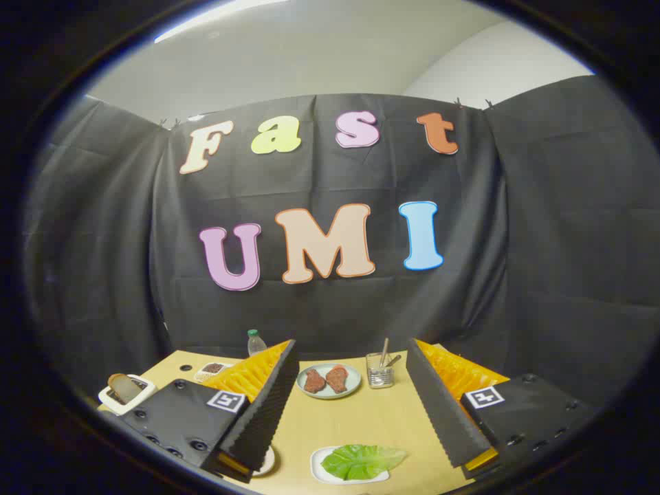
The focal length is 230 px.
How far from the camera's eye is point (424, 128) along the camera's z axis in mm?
922

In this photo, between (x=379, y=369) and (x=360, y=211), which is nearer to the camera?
(x=379, y=369)

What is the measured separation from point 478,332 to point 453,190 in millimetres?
780

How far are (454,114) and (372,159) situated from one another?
645mm

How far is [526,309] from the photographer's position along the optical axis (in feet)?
2.187

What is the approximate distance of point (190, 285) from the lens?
2.955 feet

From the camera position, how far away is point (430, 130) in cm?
91.5

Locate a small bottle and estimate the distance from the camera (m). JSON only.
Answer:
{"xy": [256, 341], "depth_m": 0.608}

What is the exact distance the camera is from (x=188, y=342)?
33.95 inches

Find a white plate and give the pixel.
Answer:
(267,460)

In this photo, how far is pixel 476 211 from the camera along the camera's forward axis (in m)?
0.824

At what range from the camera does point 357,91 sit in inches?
56.81

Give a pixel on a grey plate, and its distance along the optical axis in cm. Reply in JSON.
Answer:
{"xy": [328, 381], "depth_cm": 59.2}

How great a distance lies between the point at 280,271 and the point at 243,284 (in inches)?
7.17

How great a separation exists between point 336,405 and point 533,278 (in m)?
0.939

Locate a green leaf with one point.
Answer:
[361,460]

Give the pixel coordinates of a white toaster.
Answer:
[126, 393]

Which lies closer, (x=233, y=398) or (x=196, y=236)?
(x=233, y=398)

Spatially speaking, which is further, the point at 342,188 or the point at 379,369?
the point at 342,188

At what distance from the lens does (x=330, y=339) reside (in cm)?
87.0

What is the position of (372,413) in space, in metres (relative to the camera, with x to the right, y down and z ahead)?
(0.094, 0.499, 0.428)

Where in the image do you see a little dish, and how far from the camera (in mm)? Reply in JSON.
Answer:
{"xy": [212, 370], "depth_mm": 620}

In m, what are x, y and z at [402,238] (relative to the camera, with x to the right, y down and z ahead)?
(0.297, -0.046, 0.893)
